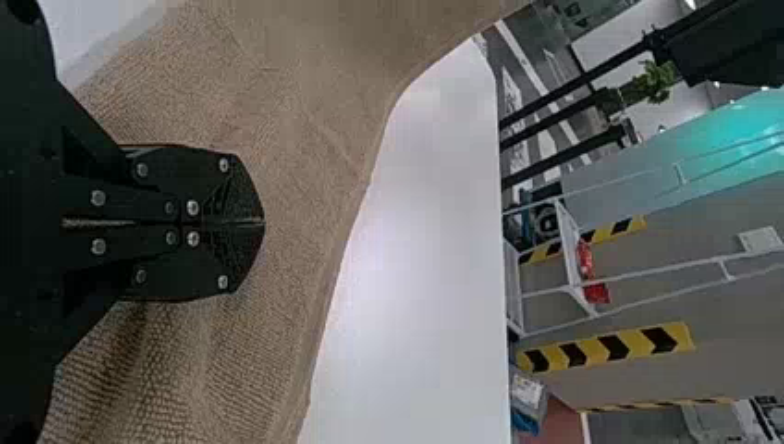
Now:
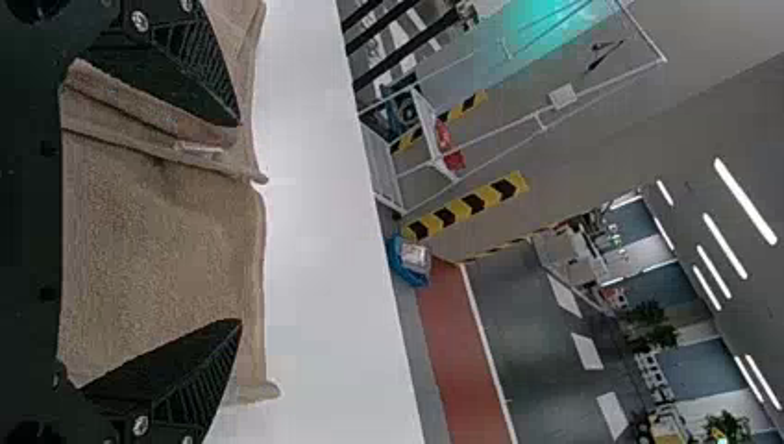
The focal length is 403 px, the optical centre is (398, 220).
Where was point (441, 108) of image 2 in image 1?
[586, 226]
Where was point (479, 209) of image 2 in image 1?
[620, 357]
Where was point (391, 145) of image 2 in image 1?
[521, 254]
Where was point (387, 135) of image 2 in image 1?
[518, 243]
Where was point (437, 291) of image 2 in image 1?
[547, 438]
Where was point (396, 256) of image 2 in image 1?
hidden
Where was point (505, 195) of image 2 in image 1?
[659, 348]
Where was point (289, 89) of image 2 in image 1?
[416, 233]
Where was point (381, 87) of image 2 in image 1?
[521, 192]
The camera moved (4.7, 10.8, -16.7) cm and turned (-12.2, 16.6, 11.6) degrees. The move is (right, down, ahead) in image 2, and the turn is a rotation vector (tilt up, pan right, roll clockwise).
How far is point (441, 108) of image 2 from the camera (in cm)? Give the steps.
In image 1: (586, 226)
Lens distortion: small
Corrected for the turn = (586, 226) rotated by (12.2, -16.6, -11.6) degrees = (450, 118)
Shift in y = 118 − 108 = 10 px
Pixels from centre = 118 − 220 = -102 px
Depth = (focal length × move down − pixels from centre × move ahead) / shift = (403 × 10.8 − (-102) × (-16.7)) / 10 = (4352.4 − 1703.4) / 10 = 2649 / 10 = 264.9 cm
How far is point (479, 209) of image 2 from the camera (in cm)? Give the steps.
In image 1: (620, 357)
Lens distortion: small
Corrected for the turn = (620, 357) rotated by (12.2, -16.6, -11.6) degrees = (492, 228)
Shift in y = 228 − 209 = 19 px
Pixels from centre = 228 − 220 = 8 px
Depth = (focal length × move down − pixels from centre × move ahead) / shift = (403 × 10.8 − 8 × (-16.7)) / 19 = (4352.4 − (-133.6)) / 19 = 4486 / 19 = 236.1 cm
